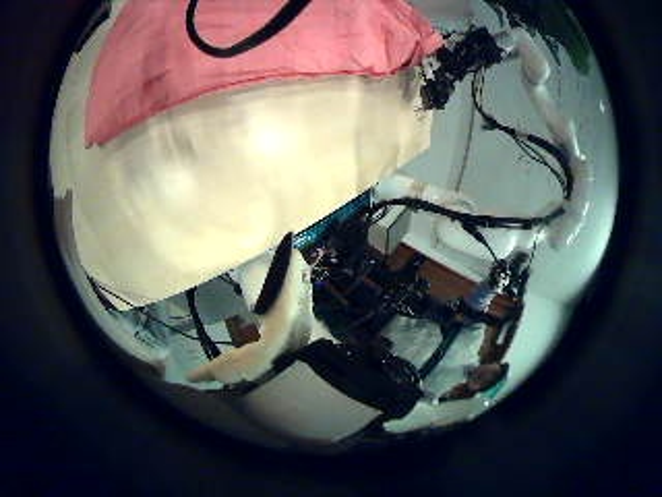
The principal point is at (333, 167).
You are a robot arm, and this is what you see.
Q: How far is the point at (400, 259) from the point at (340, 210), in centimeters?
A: Estimated: 134.3 centimeters.
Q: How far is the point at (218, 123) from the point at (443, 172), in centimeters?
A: Estimated: 137.1 centimeters.
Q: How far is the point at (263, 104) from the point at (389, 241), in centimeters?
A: Estimated: 140.4 centimeters.
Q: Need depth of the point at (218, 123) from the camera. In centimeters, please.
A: The depth is 16.6 centimeters.
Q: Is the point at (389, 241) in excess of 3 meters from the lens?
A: no
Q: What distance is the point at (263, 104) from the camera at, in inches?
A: The camera is 7.8 inches from the point at (263, 104).
